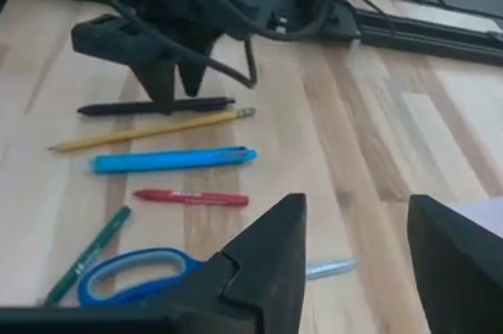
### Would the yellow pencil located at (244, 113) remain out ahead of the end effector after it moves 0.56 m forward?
No

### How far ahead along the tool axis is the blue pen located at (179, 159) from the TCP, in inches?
10.3

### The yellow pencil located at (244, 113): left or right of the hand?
left

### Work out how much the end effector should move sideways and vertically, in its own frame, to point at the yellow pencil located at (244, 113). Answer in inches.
left by 3.2, down by 3.6

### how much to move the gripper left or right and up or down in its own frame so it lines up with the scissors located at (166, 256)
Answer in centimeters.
left by 11.3, down by 13.8

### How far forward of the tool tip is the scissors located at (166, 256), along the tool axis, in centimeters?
17.5

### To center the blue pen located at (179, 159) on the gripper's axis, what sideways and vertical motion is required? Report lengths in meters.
left by 0.124, down by 0.102

